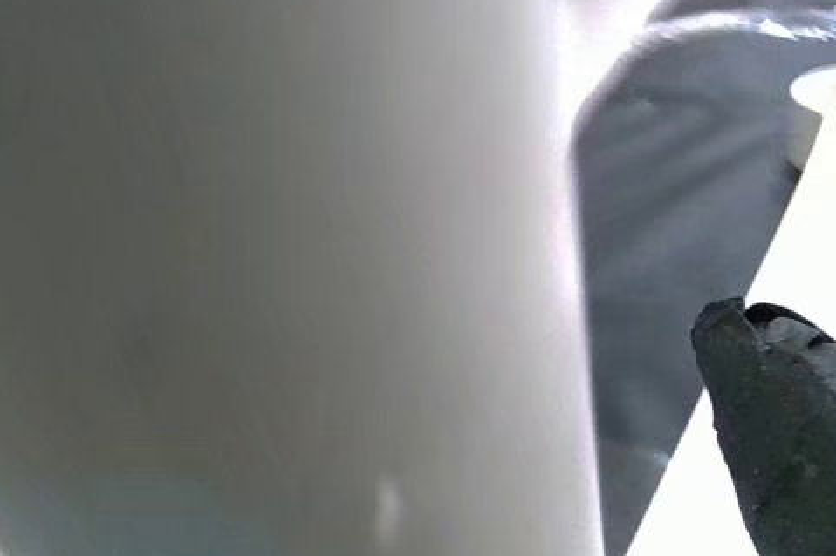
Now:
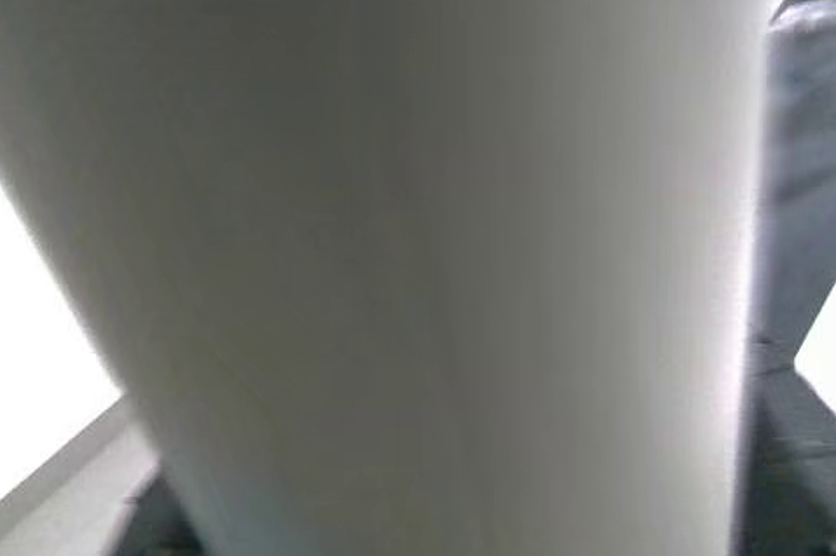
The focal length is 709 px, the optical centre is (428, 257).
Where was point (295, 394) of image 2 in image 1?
out of view
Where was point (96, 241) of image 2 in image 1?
out of view
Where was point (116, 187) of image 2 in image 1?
out of view
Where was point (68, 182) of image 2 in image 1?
out of view
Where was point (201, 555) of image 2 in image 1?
on the gripper
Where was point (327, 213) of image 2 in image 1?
out of view
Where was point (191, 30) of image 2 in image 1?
out of view
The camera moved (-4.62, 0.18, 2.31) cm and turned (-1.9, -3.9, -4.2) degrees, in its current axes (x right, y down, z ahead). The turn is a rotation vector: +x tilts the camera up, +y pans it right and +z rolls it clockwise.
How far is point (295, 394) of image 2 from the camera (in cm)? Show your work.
Match in image 1: out of view, so can't triangulate
Depth by eye: about 5.3 cm
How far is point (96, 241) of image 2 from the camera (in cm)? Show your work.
Match in image 1: out of view, so can't triangulate
Depth by eye: about 5.0 cm
